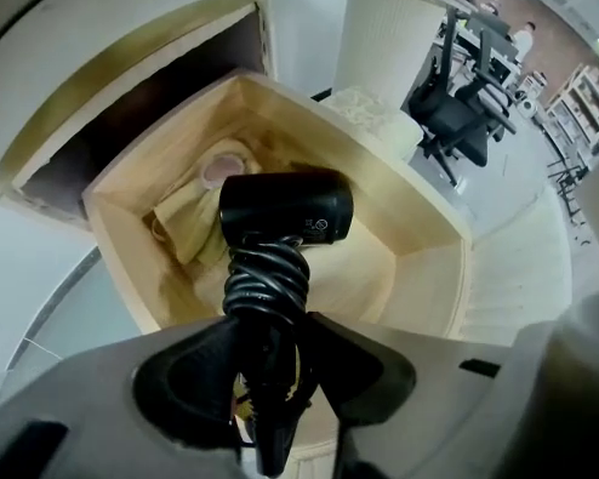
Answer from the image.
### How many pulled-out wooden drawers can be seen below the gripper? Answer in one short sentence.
There is one pulled-out wooden drawer.

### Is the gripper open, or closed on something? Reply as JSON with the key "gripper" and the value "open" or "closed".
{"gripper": "closed"}

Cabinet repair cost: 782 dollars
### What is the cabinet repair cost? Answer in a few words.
782 dollars

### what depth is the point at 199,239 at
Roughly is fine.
Somewhere near 0.18 m.

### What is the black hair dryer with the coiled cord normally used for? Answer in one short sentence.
It is used to dry hair by blowing warm air.

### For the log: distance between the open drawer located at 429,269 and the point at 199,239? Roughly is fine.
0.24 m

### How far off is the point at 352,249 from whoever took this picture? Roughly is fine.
About 0.22 m.

